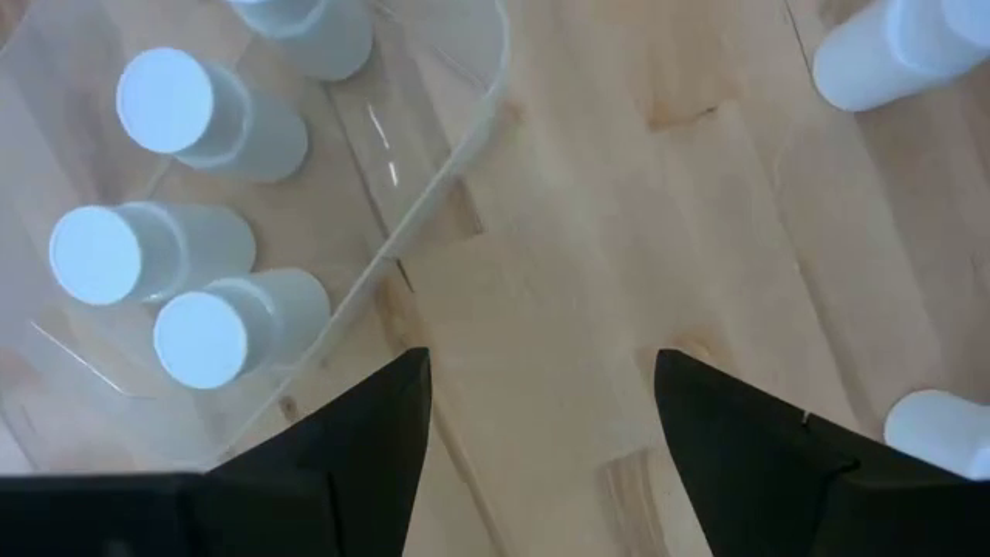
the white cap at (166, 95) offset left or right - left by 13.0 centimetres
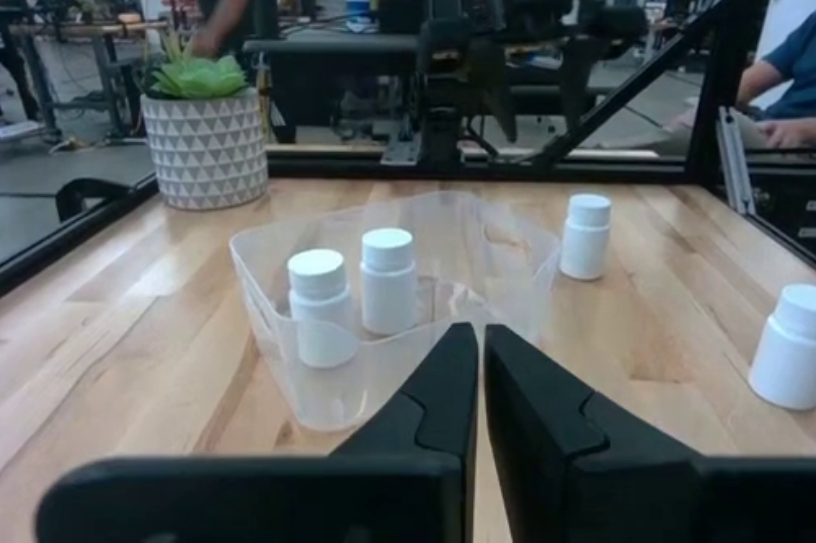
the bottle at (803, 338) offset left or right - right by 21.1 centimetres
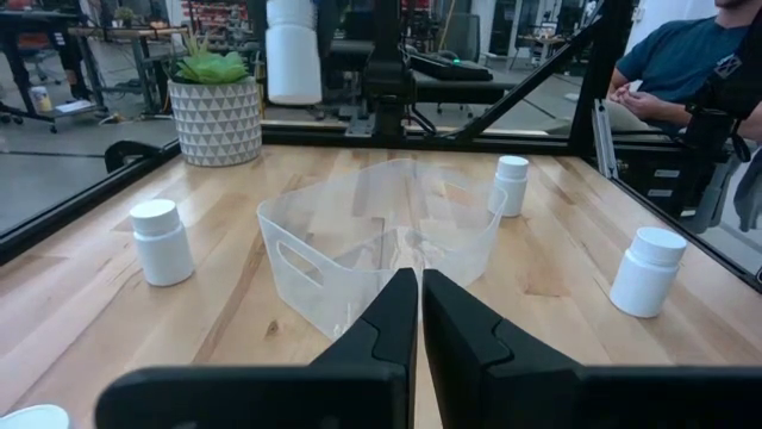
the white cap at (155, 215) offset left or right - left by 20.5 centimetres
